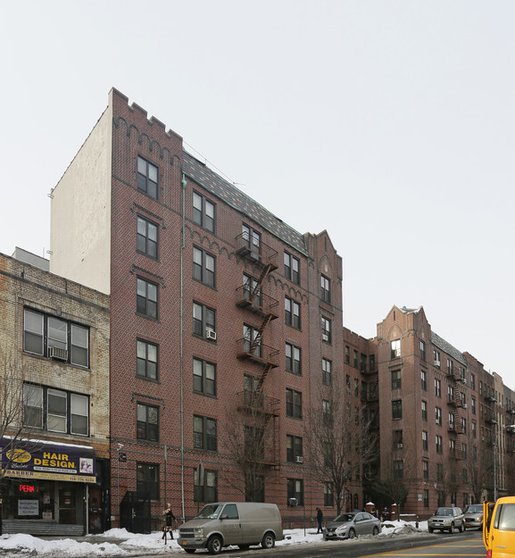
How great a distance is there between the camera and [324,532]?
112ft

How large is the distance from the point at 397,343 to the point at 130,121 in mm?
40110

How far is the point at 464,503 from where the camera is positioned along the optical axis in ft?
244

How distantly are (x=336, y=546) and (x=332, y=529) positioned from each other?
5661 mm

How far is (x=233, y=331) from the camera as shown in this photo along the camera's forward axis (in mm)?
41268

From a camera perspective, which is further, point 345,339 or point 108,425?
point 345,339

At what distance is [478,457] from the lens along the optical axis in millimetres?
75149

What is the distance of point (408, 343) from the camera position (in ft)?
222

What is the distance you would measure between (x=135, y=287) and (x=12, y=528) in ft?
40.8

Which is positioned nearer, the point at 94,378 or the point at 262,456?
the point at 94,378

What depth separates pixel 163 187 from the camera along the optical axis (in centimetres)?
3768

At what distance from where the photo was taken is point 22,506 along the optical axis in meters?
26.9

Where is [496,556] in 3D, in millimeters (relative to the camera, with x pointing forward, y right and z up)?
(12029, 4012, -4656)

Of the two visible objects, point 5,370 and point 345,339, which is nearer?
point 5,370

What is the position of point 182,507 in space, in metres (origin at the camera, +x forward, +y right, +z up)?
(34.47, -3.59, -10.96)

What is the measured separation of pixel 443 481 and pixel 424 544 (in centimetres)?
3789

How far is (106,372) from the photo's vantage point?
31.8m

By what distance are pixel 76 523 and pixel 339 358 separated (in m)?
27.6

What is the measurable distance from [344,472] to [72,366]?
1988 centimetres

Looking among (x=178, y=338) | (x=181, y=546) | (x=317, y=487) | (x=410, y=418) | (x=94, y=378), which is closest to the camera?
(x=181, y=546)

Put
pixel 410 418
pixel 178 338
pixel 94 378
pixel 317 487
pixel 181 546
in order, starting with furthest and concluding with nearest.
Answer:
pixel 410 418 → pixel 317 487 → pixel 178 338 → pixel 94 378 → pixel 181 546

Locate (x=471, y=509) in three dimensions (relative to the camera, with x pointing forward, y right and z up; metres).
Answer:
(45.53, 13.59, -14.61)

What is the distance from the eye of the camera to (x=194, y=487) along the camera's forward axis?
118ft
